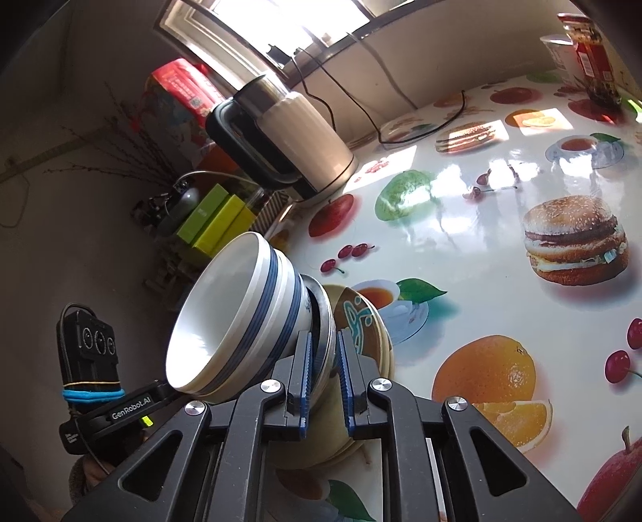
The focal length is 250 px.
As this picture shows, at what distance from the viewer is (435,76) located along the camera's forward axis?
355 millimetres

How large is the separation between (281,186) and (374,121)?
33.9 centimetres

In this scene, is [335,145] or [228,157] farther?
[228,157]

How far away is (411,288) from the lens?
0.612ft

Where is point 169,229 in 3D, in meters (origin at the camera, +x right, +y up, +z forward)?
(-0.356, 0.104, 0.500)

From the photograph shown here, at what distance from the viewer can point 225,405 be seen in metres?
0.073

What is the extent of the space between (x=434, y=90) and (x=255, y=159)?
1.378 ft

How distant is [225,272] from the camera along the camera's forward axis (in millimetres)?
180

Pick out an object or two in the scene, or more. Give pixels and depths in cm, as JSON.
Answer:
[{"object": "cream patterned plate", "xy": [363, 325], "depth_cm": 15.2}]

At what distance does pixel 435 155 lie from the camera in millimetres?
269

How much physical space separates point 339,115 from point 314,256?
16.73 inches

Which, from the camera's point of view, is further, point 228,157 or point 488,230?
point 228,157

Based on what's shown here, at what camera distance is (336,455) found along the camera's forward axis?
116mm

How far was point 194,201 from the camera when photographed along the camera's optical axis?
50.4 cm

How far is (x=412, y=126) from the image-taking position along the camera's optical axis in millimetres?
371

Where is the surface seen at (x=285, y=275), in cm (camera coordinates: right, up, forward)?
(-1.8, -0.1, 12.9)

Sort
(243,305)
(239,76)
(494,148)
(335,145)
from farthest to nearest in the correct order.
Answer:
(239,76) > (335,145) > (494,148) > (243,305)

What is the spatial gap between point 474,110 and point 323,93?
1.203 feet
